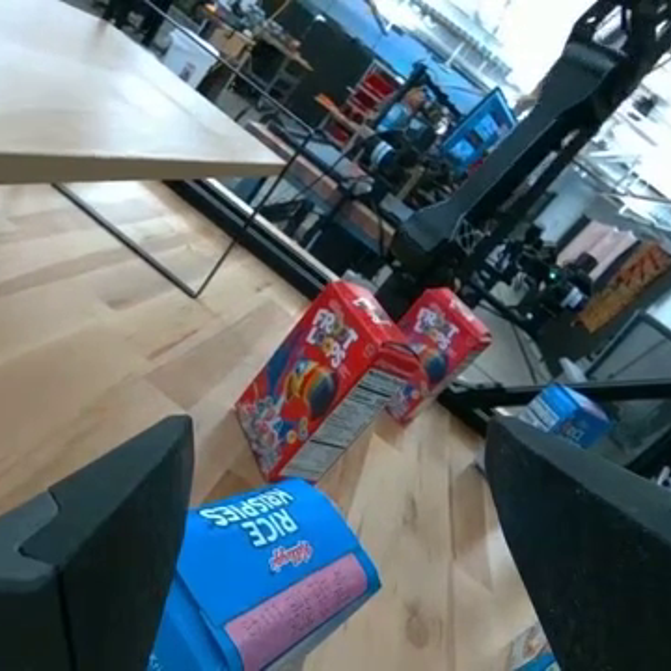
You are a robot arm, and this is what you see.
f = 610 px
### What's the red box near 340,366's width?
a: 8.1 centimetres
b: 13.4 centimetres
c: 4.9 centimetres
a: 8.1 centimetres

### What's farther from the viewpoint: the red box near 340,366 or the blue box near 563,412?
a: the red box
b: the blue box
b: the blue box

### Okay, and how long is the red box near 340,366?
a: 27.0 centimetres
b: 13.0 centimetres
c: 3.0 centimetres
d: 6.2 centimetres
b: 13.0 centimetres

